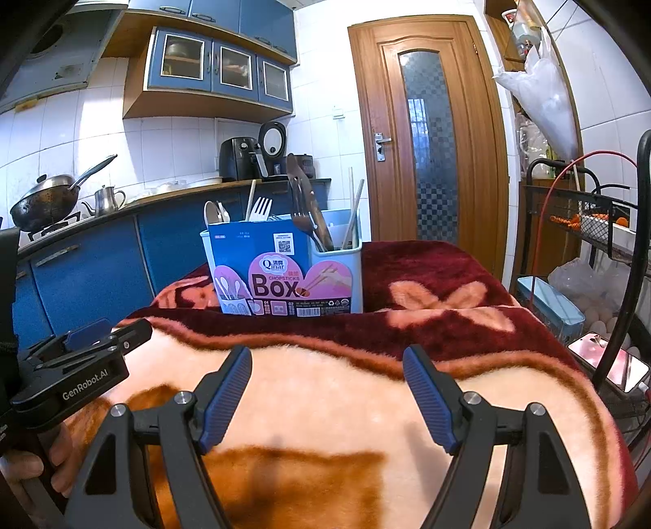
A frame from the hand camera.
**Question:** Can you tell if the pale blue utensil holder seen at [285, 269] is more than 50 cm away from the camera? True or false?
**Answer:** False.

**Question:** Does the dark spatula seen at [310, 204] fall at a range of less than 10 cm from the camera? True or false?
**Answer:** False.

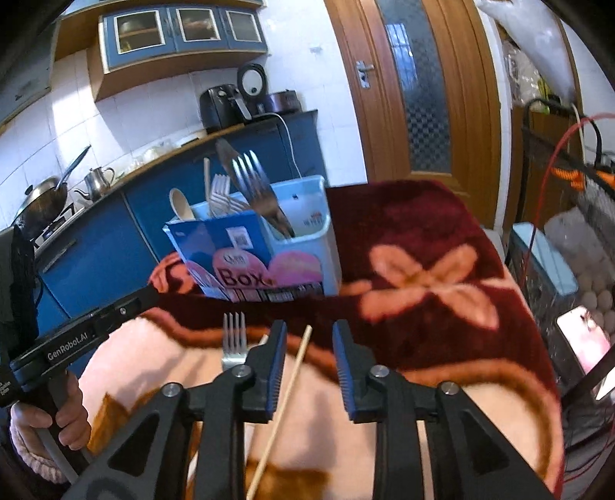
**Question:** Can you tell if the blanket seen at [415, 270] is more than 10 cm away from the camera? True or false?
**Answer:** True.

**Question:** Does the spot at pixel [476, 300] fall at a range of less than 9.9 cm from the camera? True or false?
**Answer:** False.

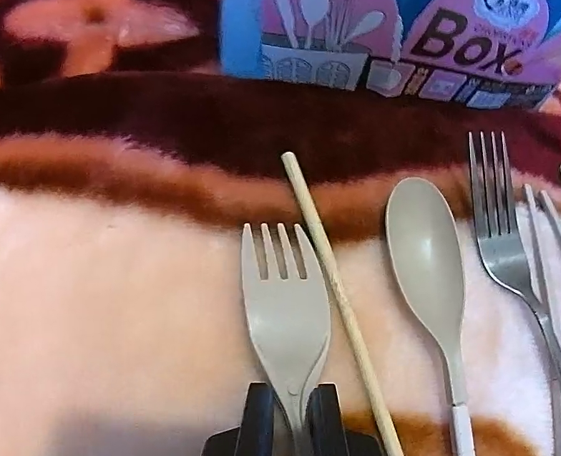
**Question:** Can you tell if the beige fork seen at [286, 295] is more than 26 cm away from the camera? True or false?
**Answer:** False.

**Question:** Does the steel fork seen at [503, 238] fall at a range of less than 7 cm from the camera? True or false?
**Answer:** False.

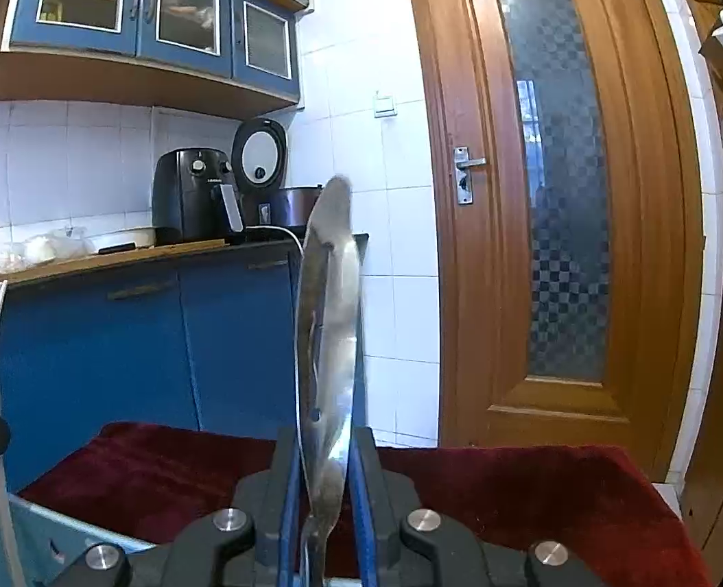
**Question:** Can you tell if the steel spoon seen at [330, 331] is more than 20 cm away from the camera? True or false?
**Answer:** False.

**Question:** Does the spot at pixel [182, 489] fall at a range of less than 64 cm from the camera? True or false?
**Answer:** True.

